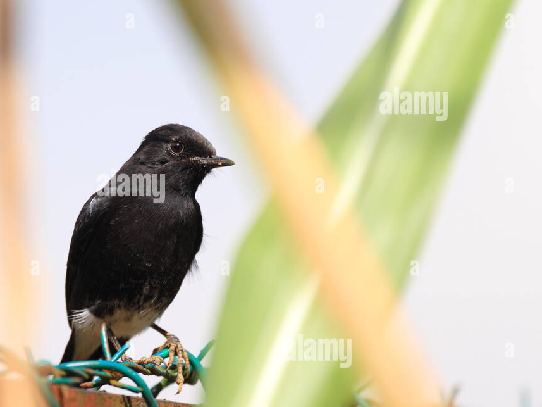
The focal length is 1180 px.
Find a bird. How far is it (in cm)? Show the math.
Location: (136, 247)
Opposite edges: (95, 358), (183, 126)
Span in the image = √((183 - 95)² + (358 - 126)²) = 248 px
True span ≈ 10.5 cm
Depth = focal length · true span / span in the image = 1180 · 10.5 / 248 = 50.0 cm
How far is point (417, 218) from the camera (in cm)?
19.5
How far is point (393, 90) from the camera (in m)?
0.198
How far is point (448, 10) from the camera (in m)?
0.199
